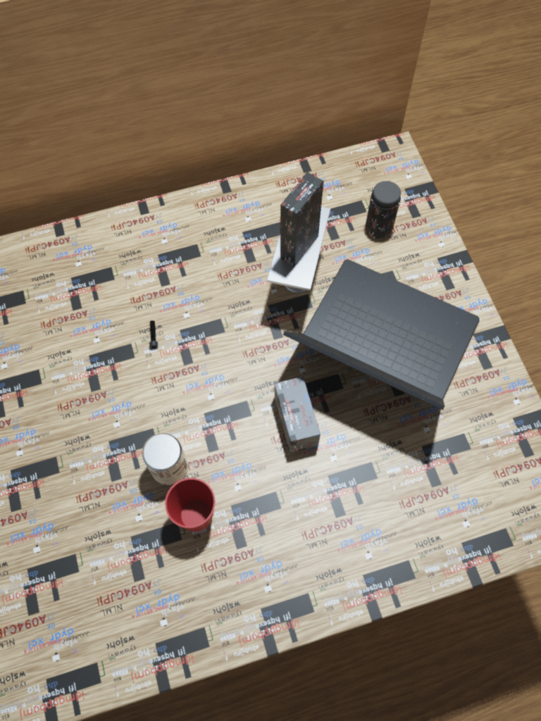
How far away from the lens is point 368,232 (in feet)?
5.36

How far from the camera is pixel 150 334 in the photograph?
153.8cm

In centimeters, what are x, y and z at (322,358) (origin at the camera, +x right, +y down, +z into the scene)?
(11.1, -0.4, 152.3)

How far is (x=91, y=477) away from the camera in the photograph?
1.42 meters

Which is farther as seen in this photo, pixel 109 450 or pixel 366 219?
pixel 366 219

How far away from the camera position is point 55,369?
1518 millimetres

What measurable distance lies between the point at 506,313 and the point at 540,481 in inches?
40.61

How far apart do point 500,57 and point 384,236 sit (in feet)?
5.22

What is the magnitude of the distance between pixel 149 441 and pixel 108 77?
712 mm

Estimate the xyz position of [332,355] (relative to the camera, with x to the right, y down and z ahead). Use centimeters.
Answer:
(11.4, -0.8, 132.2)

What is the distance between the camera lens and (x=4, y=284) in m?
1.60

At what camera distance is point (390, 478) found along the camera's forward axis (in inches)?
55.84

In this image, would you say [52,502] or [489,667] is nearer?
[52,502]

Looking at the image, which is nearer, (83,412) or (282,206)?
(282,206)

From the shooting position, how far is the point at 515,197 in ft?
8.28

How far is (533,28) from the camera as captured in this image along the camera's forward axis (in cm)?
284.5

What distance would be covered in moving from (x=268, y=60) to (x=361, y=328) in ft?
1.93
